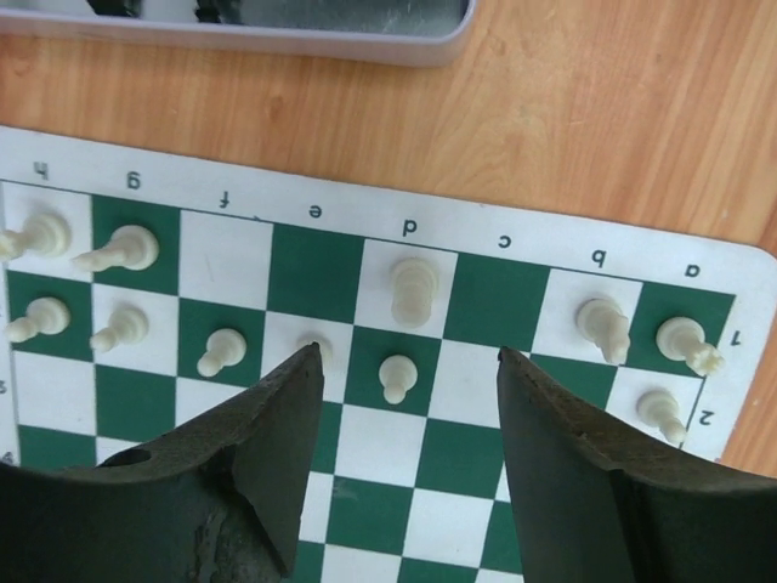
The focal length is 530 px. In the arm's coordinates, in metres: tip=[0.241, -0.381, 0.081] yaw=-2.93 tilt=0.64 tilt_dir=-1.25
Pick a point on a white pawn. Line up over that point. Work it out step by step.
White pawn: pixel (46, 321)
Spot straight below the gripper: (422, 304)
Offset right in the picture ≈ -0.156 m
Offset up in the picture ≈ -0.012 m
Picture right, in the arm's axes = (cos(yaw), sin(yaw)) = (cos(-2.93), sin(-2.93)) = (-0.978, -0.210)
Picture up, in the arm's axes = (-sin(yaw), cos(yaw)) = (0.210, -0.978)
Move = offset right × picture right + offset up × picture up = -0.156 × (-0.978, -0.210) + (-0.012) × (0.210, -0.978) = (0.150, 0.044) m
Target = tip + move = (0.241, -0.381) + (0.150, 0.044) = (0.391, -0.337) m
Distance to move = √(0.150² + 0.044²) = 0.156 m
Lined up to begin with (within 0.02 m)? 0.156 ≥ 0.02, so no
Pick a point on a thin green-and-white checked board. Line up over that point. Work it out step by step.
Thin green-and-white checked board: pixel (282, 243)
Spot straight below the gripper: (422, 304)
Offset right in the picture ≈ -0.057 m
Offset up in the picture ≈ 0.021 m
Picture right, in the arm's axes = (cos(yaw), sin(yaw)) = (cos(-2.93), sin(-2.93)) = (-0.978, -0.210)
Picture up, in the arm's axes = (-sin(yaw), cos(yaw)) = (0.210, -0.978)
Move = offset right × picture right + offset up × picture up = -0.057 × (-0.978, -0.210) + 0.021 × (0.210, -0.978) = (0.060, -0.009) m
Target = tip + move = (0.241, -0.381) + (0.060, -0.009) = (0.301, -0.390) m
Distance to move = √(0.060² + (-0.009)²) = 0.061 m
Lined up to begin with (within 0.02 m)? 0.061 ≥ 0.02, so no
